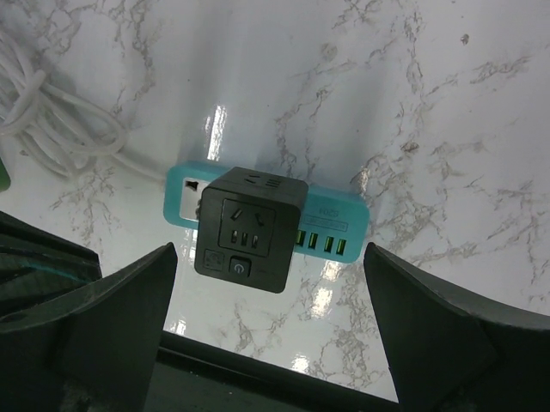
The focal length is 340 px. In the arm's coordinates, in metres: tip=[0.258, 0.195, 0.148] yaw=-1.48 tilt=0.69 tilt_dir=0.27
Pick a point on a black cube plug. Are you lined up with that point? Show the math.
Black cube plug: pixel (251, 208)
Spot straight below the gripper: (281, 228)
Offset right in the picture ≈ -0.018 m
Offset up in the picture ≈ 0.012 m
Picture right, in the arm's axes = (cos(yaw), sin(yaw)) = (cos(-1.48), sin(-1.48)) = (0.091, -0.996)
Picture up, in the arm's axes = (-sin(yaw), cos(yaw)) = (0.996, 0.091)
Move = offset right × picture right + offset up × picture up = -0.018 × (0.091, -0.996) + 0.012 × (0.996, 0.091) = (0.010, 0.019) m
Goal = tip + move = (0.258, 0.195) + (0.010, 0.019) = (0.268, 0.214) m
Length of the move = √(0.010² + 0.019²) = 0.021 m
Lined up (within 0.02 m)? 0.021 ≥ 0.02, so no
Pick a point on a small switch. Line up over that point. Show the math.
Small switch: pixel (239, 266)
Spot straight below the gripper: (281, 228)
Offset right in the picture ≈ -0.026 m
Offset up in the picture ≈ -0.025 m
Picture right, in the arm's axes = (cos(yaw), sin(yaw)) = (cos(-1.48), sin(-1.48)) = (0.091, -0.996)
Picture up, in the arm's axes = (-sin(yaw), cos(yaw)) = (0.996, 0.091)
Move = offset right × picture right + offset up × picture up = -0.026 × (0.091, -0.996) + (-0.025) × (0.996, 0.091) = (-0.027, 0.024) m
Goal = tip + move = (0.258, 0.195) + (-0.027, 0.024) = (0.231, 0.219) m
Length of the move = √((-0.027)² + 0.024²) = 0.036 m
Lined up before the move (within 0.02 m)? 0.036 ≥ 0.02, so no
